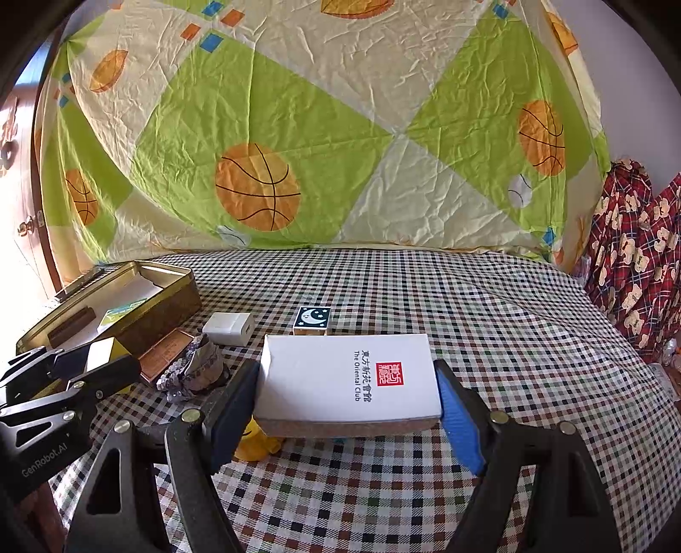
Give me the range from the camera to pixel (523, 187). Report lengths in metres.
around 0.381 metres

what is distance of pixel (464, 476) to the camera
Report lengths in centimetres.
around 12.7 centimetres

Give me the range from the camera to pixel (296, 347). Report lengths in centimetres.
around 11.1 centimetres

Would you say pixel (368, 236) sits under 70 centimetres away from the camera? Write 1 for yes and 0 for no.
1

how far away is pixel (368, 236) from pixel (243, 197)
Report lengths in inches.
around 9.1 inches

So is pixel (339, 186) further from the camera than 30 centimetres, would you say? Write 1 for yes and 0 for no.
1

